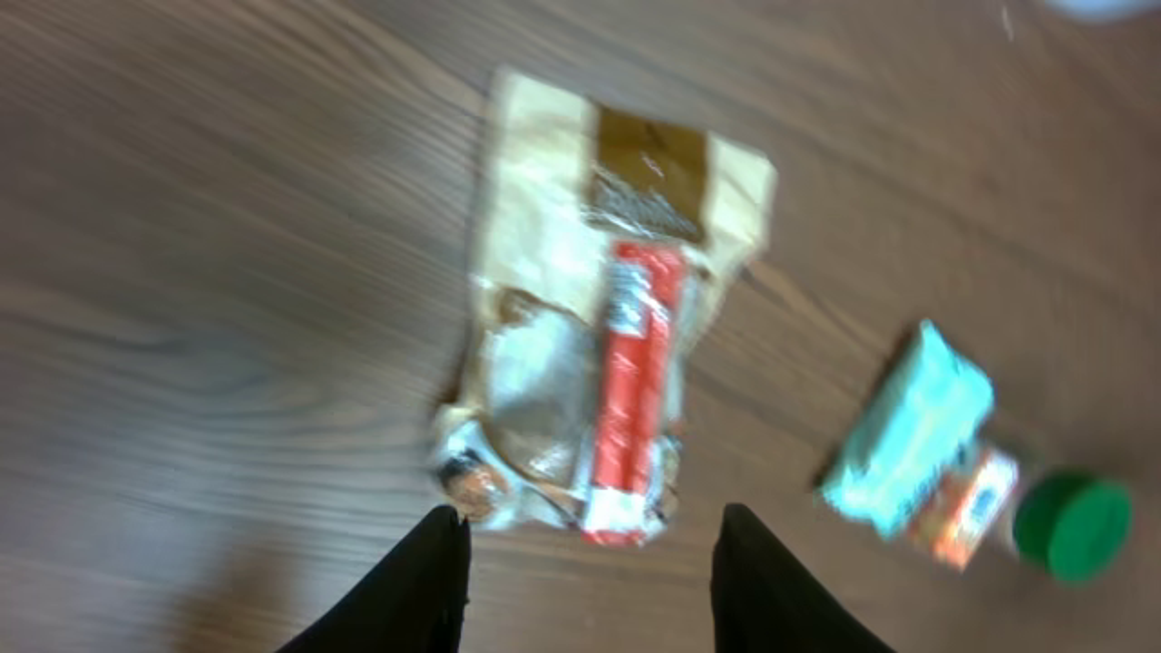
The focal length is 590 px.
Operator: Report the longest visible dimension of the teal packet.
Robot: ~5.0 inches
Operator: What is the depth value of the teal packet?
Robot: ~14.5 inches
